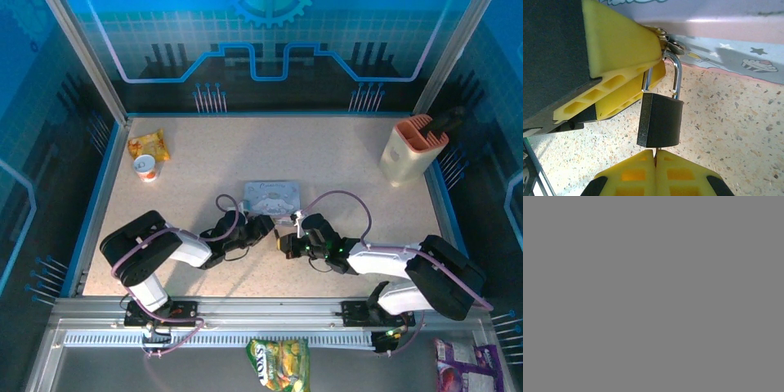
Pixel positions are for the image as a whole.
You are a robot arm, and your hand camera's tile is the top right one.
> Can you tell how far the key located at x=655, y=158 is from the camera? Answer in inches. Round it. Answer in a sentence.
In camera coordinates, the key located at x=655, y=158 has a depth of 3 in.
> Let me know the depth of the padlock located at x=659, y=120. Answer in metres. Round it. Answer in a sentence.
In this image, the depth of the padlock located at x=659, y=120 is roughly 0.09 m.
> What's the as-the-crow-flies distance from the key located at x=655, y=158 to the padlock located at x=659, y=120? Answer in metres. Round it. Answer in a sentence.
Measured in 3D, the distance from the key located at x=655, y=158 to the padlock located at x=659, y=120 is 0.02 m.
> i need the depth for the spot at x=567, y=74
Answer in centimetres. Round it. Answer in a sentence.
Relative to the camera, the spot at x=567, y=74 sits at a depth of 6 cm.
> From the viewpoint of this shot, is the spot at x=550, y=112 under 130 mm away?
yes
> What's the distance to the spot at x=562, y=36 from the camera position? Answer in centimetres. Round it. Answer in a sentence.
Along the camera's viewing axis, the spot at x=562, y=36 is 6 cm out.
